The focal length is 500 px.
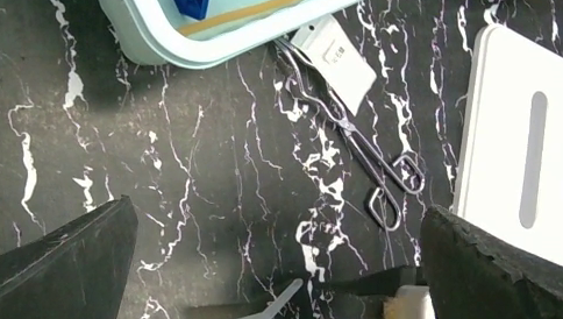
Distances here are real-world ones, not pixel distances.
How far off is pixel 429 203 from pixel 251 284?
222 millimetres

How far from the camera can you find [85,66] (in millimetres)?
377

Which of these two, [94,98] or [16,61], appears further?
[94,98]

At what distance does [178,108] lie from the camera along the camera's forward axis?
1.352ft

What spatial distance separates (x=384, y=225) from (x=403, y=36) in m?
0.200

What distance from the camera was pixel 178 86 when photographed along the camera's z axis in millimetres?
413

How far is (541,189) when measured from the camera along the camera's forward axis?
0.611 meters

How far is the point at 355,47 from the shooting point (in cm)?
50.1

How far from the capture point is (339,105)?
1.566 ft

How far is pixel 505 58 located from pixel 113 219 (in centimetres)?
57.1

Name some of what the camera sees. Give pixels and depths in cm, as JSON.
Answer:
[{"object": "small white tag", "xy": [335, 56], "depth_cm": 47.4}]

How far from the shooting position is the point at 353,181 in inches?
19.53

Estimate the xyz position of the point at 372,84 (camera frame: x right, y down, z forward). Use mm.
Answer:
(93, -76, 511)

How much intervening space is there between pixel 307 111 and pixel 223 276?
0.168 metres

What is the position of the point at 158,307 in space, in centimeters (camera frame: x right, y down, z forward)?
(-9.7, 11.8, 40.1)

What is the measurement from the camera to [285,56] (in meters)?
0.460

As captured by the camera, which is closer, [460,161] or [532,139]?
[460,161]
